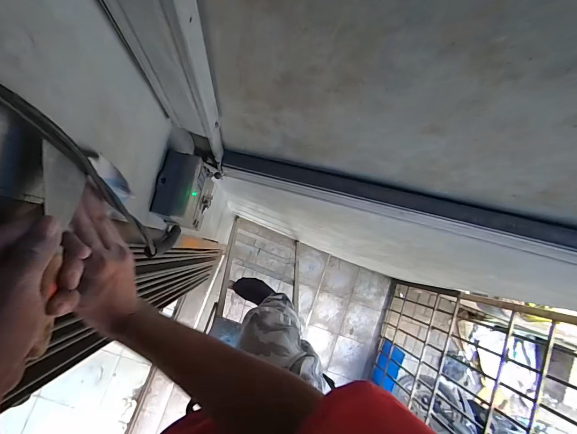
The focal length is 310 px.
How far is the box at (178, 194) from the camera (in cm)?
65.6
